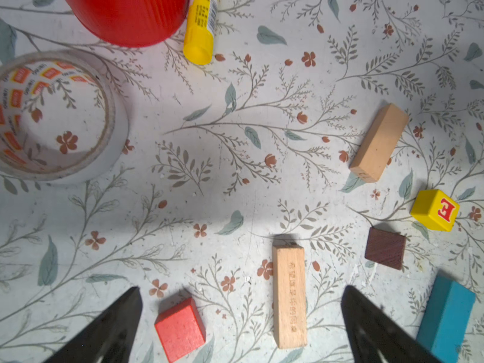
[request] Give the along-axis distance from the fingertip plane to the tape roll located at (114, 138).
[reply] 9.3 cm
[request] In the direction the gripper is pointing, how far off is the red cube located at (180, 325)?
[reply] 3.3 cm
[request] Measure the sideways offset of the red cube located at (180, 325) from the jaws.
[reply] left 4.6 cm
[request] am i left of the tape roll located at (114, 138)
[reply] no
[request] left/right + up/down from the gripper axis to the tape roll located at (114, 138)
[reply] left 9.5 cm; up 4.5 cm
